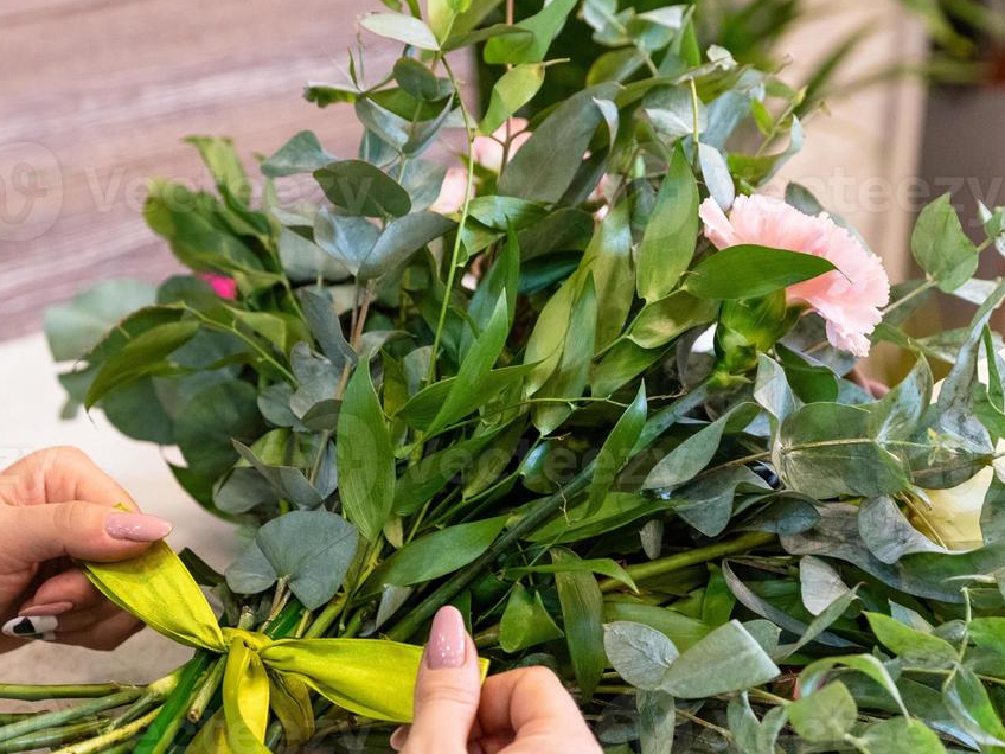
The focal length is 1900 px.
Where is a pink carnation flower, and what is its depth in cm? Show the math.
Location: (824, 240)
Edges: (705, 199), (881, 318)
Apparent size = √((881 − 705)² + (318 − 199)²) = 212 px
True size ≈ 7.5 cm
Distance from the camera = focal length × true size / apparent size = 1900 × 7.5 / 212 = 67.2 cm
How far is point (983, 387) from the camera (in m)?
0.66
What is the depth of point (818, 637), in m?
0.69
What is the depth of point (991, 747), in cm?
62.5
